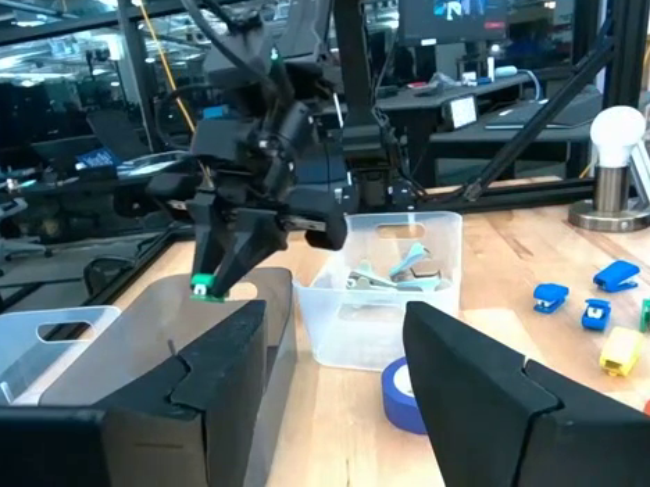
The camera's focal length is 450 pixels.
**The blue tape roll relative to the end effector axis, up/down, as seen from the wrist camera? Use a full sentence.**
In the wrist camera image, the vertical offset of the blue tape roll from the gripper's pointing line is 17 cm down.

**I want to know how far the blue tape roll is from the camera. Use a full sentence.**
The blue tape roll has a depth from the camera of 33 cm.

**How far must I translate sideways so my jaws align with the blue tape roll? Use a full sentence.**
Compared with the fingertips, the blue tape roll sits off to the side by 7 cm right.

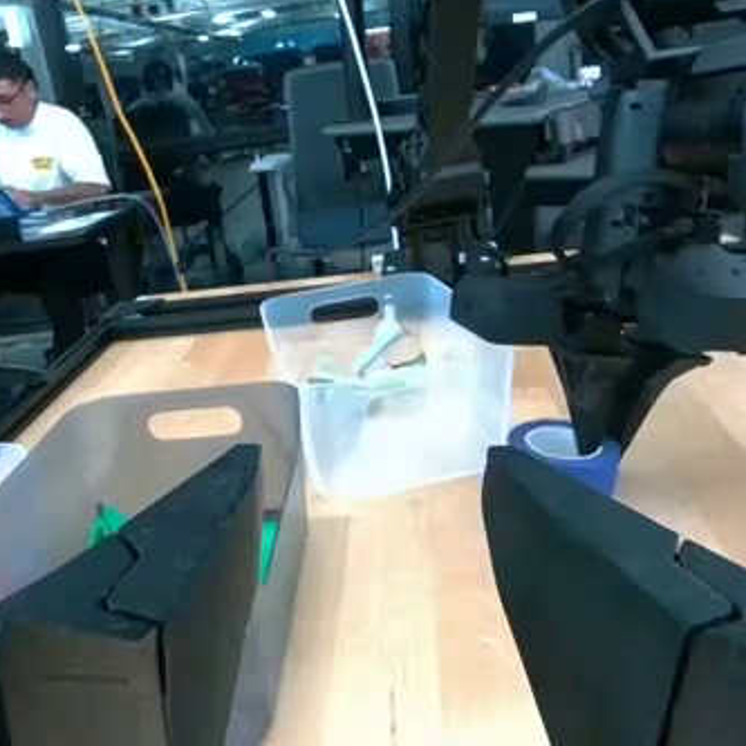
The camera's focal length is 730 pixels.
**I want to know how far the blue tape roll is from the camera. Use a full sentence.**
The blue tape roll has a depth from the camera of 43 cm.

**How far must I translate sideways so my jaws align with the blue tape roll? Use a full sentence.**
Compared with the fingertips, the blue tape roll sits off to the side by 13 cm right.

